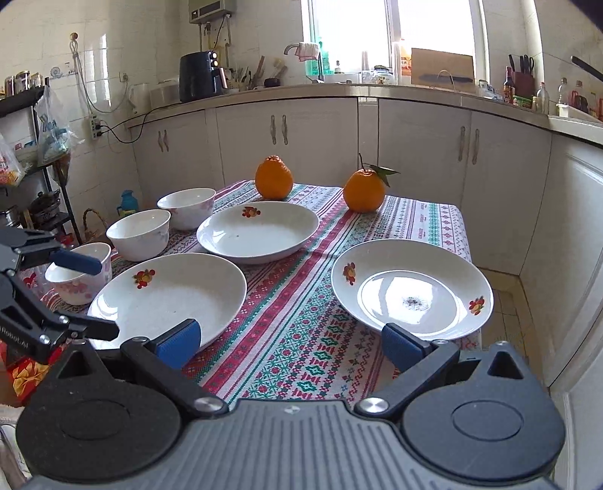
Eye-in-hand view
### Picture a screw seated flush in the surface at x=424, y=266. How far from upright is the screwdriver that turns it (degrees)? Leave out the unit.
41

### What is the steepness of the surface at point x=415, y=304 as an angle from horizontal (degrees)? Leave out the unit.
2

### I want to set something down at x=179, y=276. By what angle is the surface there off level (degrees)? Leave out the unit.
34

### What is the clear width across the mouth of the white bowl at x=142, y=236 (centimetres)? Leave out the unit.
10.4

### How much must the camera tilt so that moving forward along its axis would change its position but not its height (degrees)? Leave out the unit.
28

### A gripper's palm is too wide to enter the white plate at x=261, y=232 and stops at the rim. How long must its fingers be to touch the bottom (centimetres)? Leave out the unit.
2.9

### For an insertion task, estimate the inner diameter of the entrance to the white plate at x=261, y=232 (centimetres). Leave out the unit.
17.0

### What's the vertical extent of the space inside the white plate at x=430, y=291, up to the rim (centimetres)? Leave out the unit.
2.7

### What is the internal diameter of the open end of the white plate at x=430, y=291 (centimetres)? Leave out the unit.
16.5

